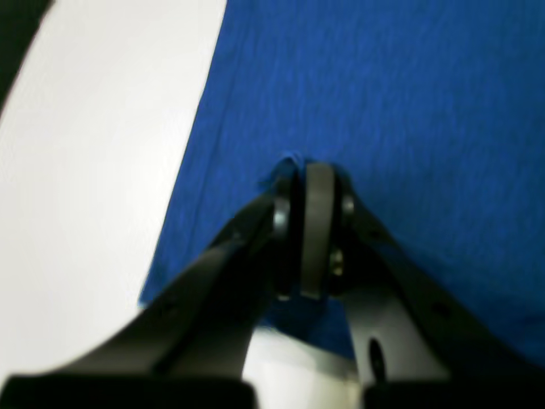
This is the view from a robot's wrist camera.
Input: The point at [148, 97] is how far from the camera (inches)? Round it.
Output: I'd say 9 in.
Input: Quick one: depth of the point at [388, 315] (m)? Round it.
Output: About 0.07 m from the camera.
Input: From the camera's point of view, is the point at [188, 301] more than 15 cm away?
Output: No
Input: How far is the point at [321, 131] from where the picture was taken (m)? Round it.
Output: About 0.19 m.
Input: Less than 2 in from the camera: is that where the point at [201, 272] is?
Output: No
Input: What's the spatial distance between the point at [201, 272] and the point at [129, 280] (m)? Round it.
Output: Just about 0.14 m.
